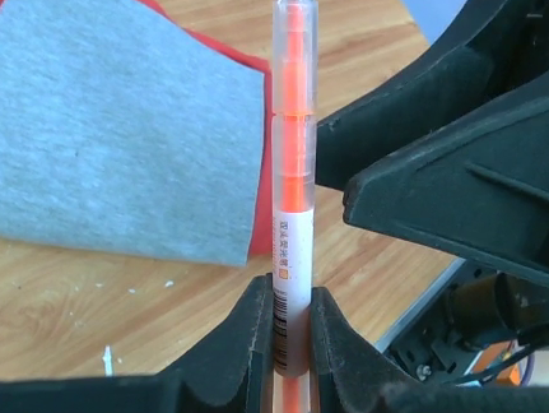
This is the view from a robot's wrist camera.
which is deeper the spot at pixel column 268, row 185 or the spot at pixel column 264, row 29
The spot at pixel column 264, row 29.
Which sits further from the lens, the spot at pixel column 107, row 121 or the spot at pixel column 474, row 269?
The spot at pixel column 474, row 269.
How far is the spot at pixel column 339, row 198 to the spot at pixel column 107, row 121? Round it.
22 cm.
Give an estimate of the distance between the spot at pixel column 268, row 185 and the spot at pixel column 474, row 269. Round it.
27 cm.
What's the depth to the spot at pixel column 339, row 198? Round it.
46 cm.
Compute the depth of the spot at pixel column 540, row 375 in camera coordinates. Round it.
52 cm.
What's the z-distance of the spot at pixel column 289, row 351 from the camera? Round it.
12 cm.
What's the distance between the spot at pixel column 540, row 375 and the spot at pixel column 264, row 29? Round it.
47 cm.
